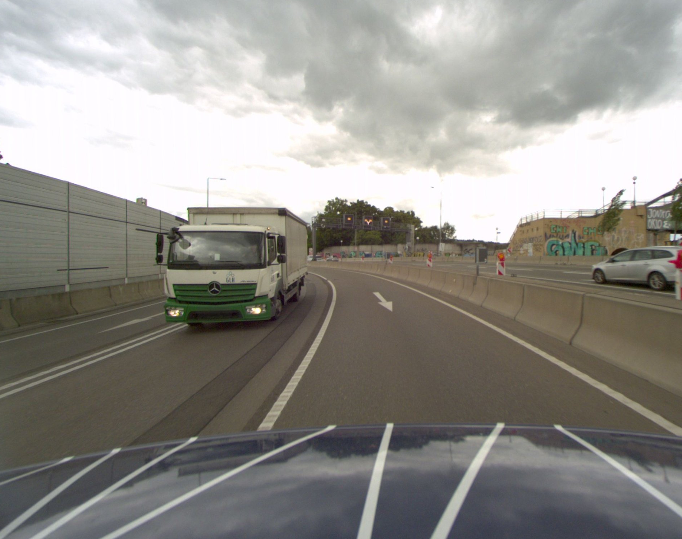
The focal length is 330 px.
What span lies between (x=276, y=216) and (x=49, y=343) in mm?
6009

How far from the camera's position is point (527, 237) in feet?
111

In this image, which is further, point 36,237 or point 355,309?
point 36,237

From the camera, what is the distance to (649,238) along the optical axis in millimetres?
27300

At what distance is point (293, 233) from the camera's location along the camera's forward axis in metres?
10.7

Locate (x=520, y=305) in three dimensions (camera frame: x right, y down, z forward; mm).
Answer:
(4035, 809, 6763)

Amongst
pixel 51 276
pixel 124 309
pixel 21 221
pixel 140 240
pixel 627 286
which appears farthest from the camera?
pixel 140 240

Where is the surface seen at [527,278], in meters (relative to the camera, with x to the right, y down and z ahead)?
(10.48, 0.51, 16.87)

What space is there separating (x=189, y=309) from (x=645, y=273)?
544 inches

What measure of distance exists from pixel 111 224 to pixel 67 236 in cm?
286

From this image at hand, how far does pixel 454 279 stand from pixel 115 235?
632 inches

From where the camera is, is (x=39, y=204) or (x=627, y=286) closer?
(x=627, y=286)

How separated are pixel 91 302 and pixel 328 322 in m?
10.2

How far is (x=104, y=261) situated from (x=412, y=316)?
49.0ft

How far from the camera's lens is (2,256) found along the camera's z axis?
12.1 metres

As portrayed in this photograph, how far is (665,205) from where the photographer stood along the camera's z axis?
2721cm

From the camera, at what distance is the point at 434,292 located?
13681 mm

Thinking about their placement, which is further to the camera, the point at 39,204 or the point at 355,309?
the point at 39,204

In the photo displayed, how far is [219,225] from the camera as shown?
9507mm

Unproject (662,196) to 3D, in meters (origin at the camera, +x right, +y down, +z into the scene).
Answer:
(36.42, -8.15, 31.51)

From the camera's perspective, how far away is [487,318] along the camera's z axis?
7.70 m

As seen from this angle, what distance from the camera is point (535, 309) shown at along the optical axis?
609 centimetres

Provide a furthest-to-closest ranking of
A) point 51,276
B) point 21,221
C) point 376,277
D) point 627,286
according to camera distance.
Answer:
point 376,277 > point 51,276 > point 21,221 > point 627,286
